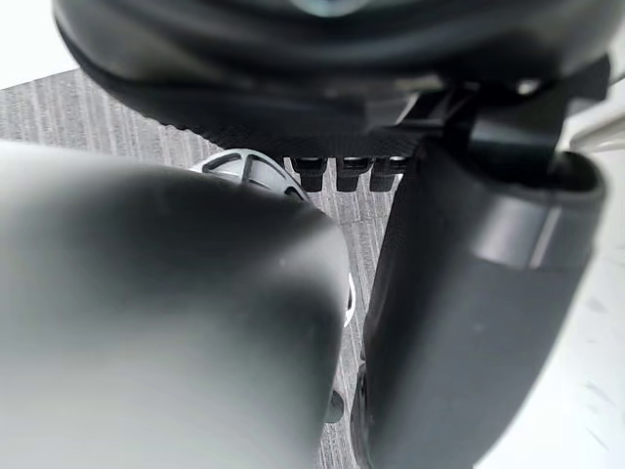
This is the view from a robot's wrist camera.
The scene depth at pixel (104, 219) is 2.4 inches.
The 3D distance between pixel (46, 202) and pixel (145, 92) comes to 1.4 inches.
Pixel (145, 92) is at a depth of 2.0 inches.
The estimated depth of pixel (21, 168) from the camera is 2.9 inches.
In camera coordinates, pixel (475, 312) has a depth of 1.8 inches.
In camera coordinates, pixel (46, 202) has a depth of 2.5 inches.
In camera coordinates, pixel (499, 401) has a depth of 2.1 inches.
The camera is separated from pixel (18, 203) by 2.5 inches.
